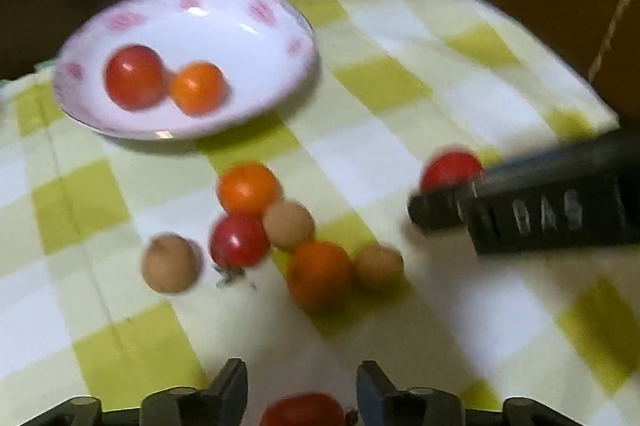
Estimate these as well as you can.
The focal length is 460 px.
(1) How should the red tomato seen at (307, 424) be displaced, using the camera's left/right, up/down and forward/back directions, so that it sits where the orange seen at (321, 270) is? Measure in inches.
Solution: Right 0.3 in; up 2.5 in; forward 1.2 in.
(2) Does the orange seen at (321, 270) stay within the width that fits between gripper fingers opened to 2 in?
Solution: Yes.
